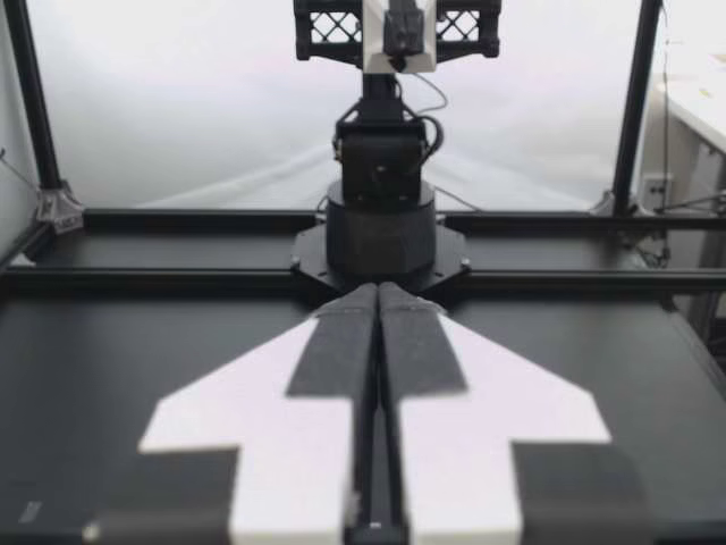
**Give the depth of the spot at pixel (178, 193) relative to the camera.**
About 106.9 cm

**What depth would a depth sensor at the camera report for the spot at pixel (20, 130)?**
About 89.4 cm

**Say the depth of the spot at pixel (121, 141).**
About 101.0 cm

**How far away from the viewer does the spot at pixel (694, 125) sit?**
About 137.4 cm

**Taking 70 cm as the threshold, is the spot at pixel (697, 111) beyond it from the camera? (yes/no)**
Yes

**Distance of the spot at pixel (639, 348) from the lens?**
About 69.4 cm

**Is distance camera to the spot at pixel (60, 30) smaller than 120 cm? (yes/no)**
Yes

